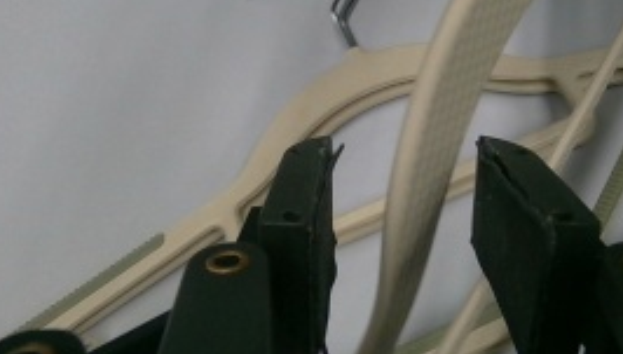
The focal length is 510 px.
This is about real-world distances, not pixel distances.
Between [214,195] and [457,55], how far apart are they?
152mm

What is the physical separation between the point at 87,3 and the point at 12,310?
0.510 ft

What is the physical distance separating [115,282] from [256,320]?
160 millimetres

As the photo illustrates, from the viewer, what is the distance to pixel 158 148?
23.1cm

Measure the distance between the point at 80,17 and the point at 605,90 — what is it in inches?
10.11

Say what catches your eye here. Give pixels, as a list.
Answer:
- cream hangers (441, 80)

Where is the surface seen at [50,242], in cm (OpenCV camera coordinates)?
(-10.8, 2.7, 22.2)

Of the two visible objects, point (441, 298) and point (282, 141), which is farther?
point (282, 141)

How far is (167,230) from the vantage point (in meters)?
0.213

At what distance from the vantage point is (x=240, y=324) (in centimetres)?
6.3

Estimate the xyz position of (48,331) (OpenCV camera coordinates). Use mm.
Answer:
(-33, 19, 67)

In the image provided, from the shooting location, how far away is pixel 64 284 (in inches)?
8.44

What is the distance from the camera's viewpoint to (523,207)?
7.8 centimetres

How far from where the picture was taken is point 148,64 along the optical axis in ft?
0.822

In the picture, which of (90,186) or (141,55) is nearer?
(90,186)

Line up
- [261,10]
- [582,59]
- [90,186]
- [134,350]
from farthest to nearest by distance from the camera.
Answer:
[261,10] → [90,186] → [582,59] → [134,350]

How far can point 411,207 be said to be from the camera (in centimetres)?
9.0

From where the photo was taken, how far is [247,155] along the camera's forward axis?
22.3cm
